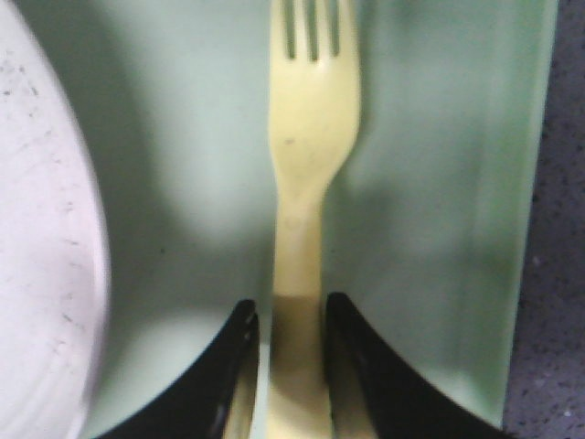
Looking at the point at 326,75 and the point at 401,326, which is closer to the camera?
the point at 326,75

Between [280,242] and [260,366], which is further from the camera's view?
[280,242]

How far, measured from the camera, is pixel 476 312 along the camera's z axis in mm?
127

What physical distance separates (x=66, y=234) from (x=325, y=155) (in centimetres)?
7.0

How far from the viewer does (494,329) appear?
0.404 feet

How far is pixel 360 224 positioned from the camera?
12.6 centimetres

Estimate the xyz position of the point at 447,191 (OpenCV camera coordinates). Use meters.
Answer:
(0.043, -0.005, 0.124)

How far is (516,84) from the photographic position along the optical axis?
114 mm

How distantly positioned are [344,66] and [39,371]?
11.6 centimetres

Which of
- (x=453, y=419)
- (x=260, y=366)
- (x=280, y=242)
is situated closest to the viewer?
(x=453, y=419)

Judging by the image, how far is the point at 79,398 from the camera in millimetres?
108

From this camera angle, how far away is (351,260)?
128 millimetres

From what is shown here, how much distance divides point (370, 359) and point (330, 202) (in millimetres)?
52

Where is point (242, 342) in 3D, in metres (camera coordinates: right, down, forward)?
(-0.009, 0.027, 0.090)

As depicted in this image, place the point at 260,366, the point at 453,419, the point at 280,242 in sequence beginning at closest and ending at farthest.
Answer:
the point at 453,419, the point at 260,366, the point at 280,242

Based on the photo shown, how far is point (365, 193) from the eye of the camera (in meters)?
0.12

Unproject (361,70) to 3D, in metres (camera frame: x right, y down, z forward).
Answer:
(0.019, -0.036, 0.119)

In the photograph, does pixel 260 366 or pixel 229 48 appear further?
pixel 229 48

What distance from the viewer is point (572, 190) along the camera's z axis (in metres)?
0.13

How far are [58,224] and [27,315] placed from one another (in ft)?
0.10

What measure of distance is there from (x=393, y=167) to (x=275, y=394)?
6.6 cm

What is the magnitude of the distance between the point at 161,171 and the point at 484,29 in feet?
0.31

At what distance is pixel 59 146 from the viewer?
11.2cm
